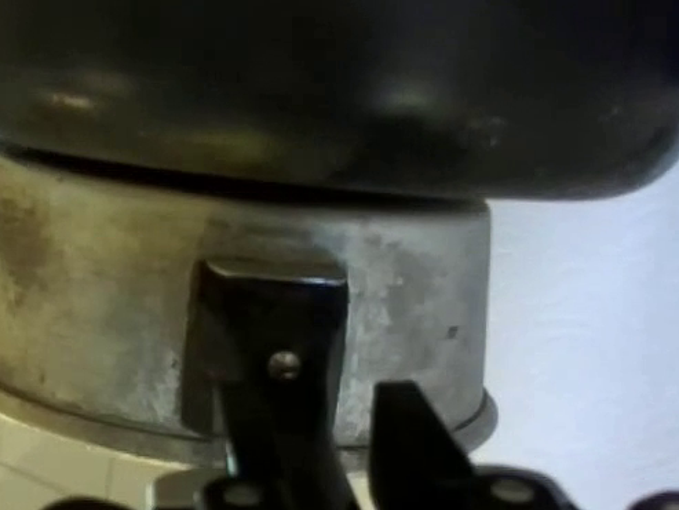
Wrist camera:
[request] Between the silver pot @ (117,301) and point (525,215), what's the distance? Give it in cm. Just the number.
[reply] 27.2
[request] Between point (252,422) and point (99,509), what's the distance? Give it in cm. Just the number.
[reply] 3.7
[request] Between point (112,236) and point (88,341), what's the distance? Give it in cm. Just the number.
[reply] 2.0
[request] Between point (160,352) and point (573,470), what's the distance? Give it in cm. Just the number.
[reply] 27.2
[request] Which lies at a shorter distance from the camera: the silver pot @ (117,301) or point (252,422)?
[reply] point (252,422)
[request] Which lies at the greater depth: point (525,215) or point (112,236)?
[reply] point (525,215)
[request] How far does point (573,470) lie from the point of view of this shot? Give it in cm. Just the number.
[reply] 41.7
